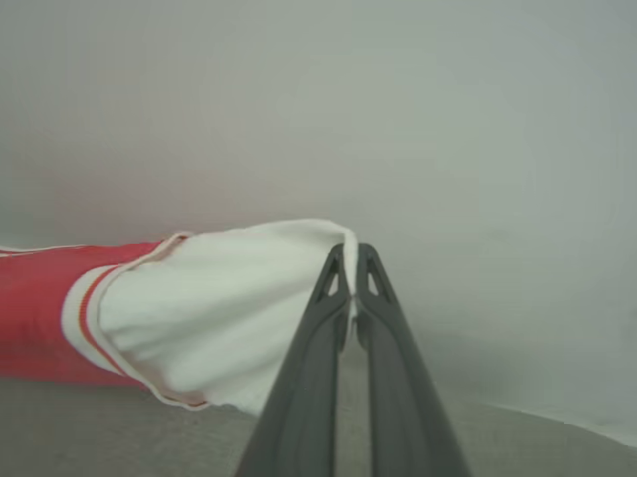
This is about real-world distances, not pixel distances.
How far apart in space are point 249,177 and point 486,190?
20.9 centimetres

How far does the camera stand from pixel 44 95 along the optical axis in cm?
29.5

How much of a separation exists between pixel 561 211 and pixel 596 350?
0.733 feet

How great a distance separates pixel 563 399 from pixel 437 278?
301 millimetres

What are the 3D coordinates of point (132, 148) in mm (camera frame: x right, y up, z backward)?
(-170, 83, -310)

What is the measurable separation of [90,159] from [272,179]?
183 mm

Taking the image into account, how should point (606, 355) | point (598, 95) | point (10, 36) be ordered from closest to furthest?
point (598, 95)
point (10, 36)
point (606, 355)

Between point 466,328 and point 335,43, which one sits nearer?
point 335,43

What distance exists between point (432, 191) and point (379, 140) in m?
0.065

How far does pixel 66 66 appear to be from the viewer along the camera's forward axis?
0.274 m

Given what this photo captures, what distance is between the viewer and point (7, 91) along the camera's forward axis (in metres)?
0.300

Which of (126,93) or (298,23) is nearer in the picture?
(298,23)

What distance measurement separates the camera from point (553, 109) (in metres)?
0.214

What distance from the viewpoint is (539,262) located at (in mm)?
293

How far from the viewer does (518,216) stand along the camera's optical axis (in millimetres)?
270

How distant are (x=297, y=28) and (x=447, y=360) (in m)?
0.405

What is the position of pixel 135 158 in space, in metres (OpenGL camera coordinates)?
(-0.171, 0.076, -0.316)

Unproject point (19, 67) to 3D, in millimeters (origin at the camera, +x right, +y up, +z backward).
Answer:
(-255, 146, -283)

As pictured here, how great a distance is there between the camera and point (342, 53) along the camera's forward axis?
0.224 m

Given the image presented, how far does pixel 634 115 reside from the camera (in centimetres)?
20.3

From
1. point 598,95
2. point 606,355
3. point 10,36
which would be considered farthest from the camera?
point 606,355

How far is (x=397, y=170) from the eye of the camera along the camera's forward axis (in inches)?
10.55

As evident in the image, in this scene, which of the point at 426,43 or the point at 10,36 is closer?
the point at 426,43
